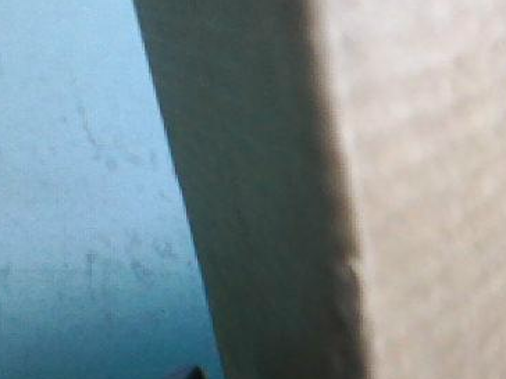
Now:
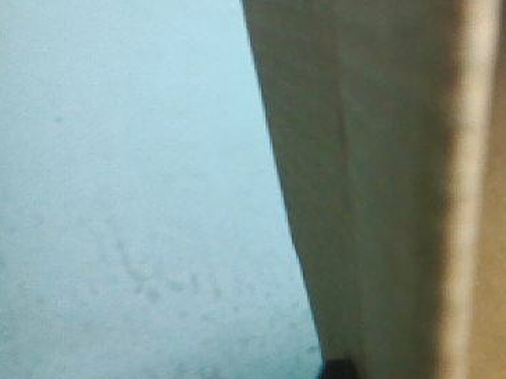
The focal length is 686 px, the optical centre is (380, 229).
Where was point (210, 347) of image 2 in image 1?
[165, 224]
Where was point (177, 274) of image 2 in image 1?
[137, 149]
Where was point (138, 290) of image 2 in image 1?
[97, 158]
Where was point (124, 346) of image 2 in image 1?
[81, 209]
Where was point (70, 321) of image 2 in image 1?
[27, 176]
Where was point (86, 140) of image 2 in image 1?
out of view
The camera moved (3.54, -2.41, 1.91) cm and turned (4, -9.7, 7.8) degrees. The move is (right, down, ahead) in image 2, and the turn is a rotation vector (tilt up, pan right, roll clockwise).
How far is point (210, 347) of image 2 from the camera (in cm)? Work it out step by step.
In image 1: (165, 224)
Lens distortion: small
With the camera's turn undone = (165, 224) rotated by (-4, 9.7, -7.8) degrees = (291, 292)
Shift in x = 291 - 210 = 81 px
Pixels from centre = 291 - 380 = -89 px
Depth = (focal length * move right - pixels from centre * move ahead) / shift = (686 * 3.54 - (-89) * 1.91) / 81 = (2428.44 - (-169.99)) / 81 = 2598.43 / 81 = 32.1 cm
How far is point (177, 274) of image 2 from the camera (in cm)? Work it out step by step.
In image 1: (137, 149)
Lens distortion: small
With the camera's turn undone = (137, 149) rotated by (-4, 9.7, -7.8) degrees = (257, 224)
Shift in x = 257 - 177 = 80 px
Pixels from centre = 257 - 380 = -123 px
Depth = (focal length * move right - pixels from centre * move ahead) / shift = (686 * 3.54 - (-123) * 1.91) / 80 = (2428.44 - (-234.93)) / 80 = 2663.37 / 80 = 33.3 cm
